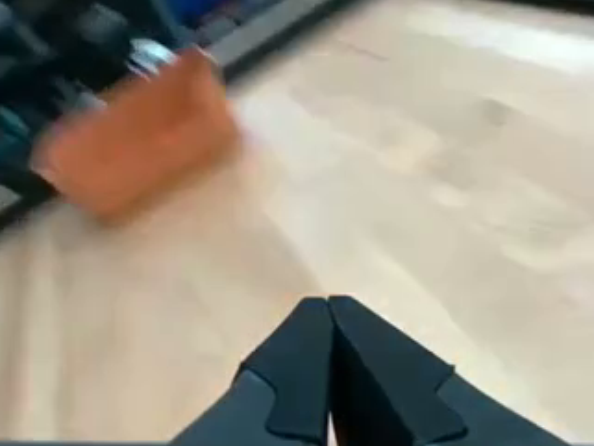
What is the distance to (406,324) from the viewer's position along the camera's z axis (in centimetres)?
32.3

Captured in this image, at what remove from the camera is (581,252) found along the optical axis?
306 millimetres

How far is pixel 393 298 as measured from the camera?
1.120 feet

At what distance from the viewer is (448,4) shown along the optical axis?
622 mm

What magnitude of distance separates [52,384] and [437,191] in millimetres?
309

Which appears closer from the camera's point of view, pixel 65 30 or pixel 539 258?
pixel 539 258

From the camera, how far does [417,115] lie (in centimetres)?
48.1

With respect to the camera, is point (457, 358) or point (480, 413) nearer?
point (480, 413)

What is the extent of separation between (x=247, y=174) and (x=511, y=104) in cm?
23.1

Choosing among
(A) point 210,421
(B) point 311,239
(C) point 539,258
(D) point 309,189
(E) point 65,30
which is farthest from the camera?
(E) point 65,30

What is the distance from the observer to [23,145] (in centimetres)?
273.1

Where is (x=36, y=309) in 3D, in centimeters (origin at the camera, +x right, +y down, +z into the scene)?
(-23.9, 7.9, 53.7)

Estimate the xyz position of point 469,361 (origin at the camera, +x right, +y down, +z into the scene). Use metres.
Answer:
(0.081, 0.066, 0.288)

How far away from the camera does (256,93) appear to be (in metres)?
0.692

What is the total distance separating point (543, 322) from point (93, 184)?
430mm

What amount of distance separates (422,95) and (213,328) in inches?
10.30

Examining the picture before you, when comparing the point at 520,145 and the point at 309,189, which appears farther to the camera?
the point at 309,189

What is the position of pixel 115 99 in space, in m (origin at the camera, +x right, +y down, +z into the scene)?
(-0.206, -0.140, 0.668)

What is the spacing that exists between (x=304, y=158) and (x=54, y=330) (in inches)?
10.07

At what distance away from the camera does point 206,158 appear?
1.962 feet

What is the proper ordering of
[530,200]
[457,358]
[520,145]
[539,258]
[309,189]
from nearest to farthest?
[457,358] < [539,258] < [530,200] < [520,145] < [309,189]

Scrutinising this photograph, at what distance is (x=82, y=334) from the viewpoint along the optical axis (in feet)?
1.539

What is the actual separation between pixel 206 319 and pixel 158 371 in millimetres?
46
